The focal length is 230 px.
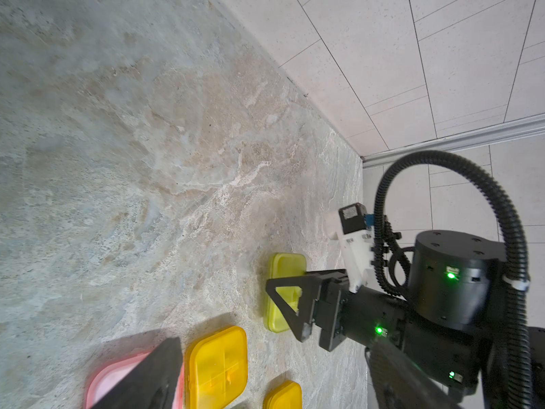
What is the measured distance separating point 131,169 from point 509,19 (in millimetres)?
517

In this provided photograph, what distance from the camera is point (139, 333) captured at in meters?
0.191

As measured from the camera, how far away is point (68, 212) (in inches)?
6.53

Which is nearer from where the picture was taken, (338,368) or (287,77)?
(287,77)

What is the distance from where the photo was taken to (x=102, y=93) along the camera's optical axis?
7.52 inches

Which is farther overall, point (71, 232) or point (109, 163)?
point (109, 163)

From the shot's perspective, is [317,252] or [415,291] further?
[317,252]

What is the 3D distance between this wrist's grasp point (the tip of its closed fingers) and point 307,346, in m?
0.348

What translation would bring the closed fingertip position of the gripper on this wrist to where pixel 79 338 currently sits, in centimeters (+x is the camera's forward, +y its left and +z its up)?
(6.8, 14.0, -3.5)

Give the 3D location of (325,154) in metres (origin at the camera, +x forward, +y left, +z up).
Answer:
(0.506, -0.116, 0.100)

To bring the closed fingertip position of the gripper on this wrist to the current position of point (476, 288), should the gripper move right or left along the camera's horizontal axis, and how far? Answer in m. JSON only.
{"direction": "right", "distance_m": 0.153}

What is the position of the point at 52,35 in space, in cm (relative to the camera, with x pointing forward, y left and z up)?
(17.1, 15.7, 11.3)

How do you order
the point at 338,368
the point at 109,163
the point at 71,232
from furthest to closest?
the point at 338,368, the point at 109,163, the point at 71,232

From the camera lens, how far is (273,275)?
12.64 inches

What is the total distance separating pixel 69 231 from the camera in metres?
0.165

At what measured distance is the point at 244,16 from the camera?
33.9cm

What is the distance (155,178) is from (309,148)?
31.0 cm

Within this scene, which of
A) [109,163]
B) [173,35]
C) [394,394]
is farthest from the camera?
[173,35]

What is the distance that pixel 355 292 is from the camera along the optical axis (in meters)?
0.246

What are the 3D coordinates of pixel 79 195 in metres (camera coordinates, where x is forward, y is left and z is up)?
(0.172, 0.143, 0.006)

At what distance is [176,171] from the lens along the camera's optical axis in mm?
233

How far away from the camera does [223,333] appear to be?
241 mm

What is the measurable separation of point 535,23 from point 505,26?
38mm

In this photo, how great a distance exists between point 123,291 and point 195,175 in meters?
0.121

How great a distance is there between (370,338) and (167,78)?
0.318 meters

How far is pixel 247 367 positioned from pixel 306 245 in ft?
0.677

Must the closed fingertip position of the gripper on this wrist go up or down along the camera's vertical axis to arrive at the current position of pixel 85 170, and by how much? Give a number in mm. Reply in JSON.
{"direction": "up", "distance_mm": 79}
